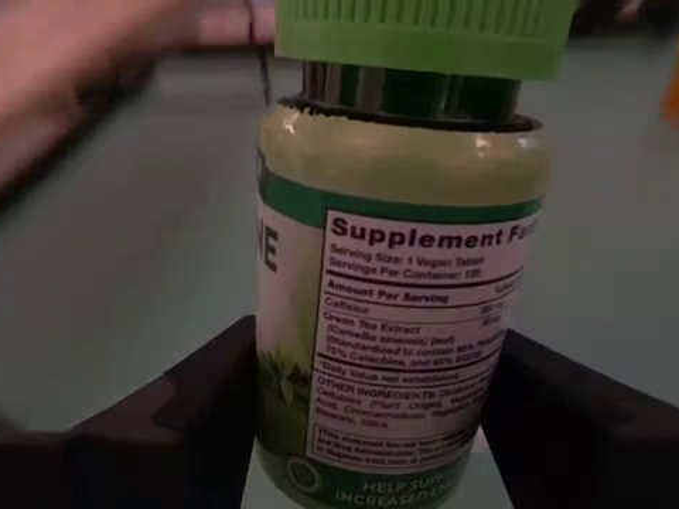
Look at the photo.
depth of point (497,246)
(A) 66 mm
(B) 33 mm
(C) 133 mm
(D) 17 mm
(A)

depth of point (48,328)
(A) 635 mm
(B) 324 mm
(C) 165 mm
(B)

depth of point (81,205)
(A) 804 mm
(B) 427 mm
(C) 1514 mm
(B)

